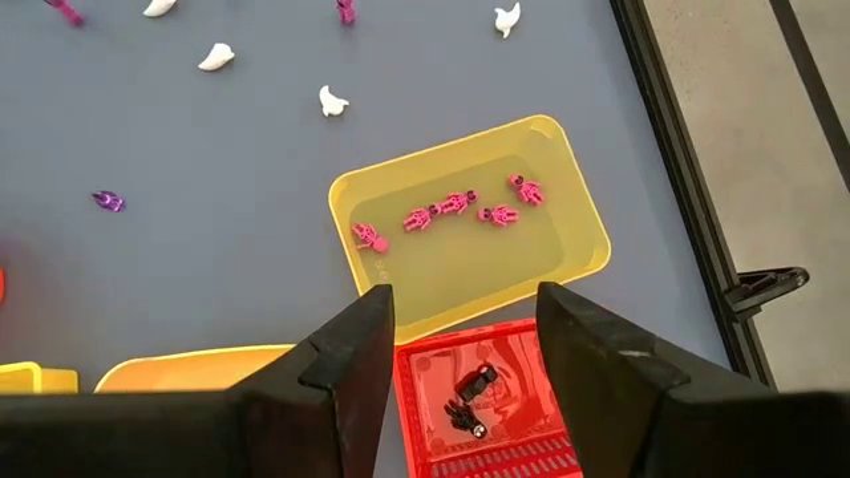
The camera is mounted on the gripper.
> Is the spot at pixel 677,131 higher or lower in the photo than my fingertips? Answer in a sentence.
In the photo, the spot at pixel 677,131 appears higher than the fingertips.
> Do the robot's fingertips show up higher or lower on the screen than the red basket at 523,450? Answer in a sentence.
The robot's fingertips are higher in the 2D image.
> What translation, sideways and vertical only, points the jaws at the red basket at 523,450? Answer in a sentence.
Shift it 6.8 cm right and 21.9 cm down.
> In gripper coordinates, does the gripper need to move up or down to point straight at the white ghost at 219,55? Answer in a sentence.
In the gripper's frame, the vertical direction toward the white ghost at 219,55 is up.
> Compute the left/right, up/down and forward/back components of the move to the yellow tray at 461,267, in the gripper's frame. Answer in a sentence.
Go 2.2 cm right, 9.7 cm down and 24.1 cm forward.
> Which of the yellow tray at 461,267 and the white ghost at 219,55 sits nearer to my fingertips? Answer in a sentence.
Go with the yellow tray.
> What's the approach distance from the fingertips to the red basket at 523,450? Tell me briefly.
16.2 cm.
